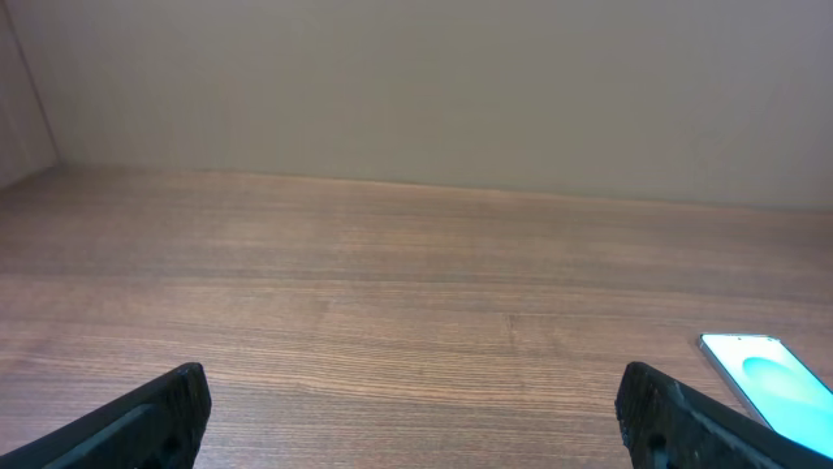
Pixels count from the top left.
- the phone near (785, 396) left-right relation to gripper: right
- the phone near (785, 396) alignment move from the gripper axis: right: 0.273 m, down: 0.171 m
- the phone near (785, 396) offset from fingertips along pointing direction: 0.155 m
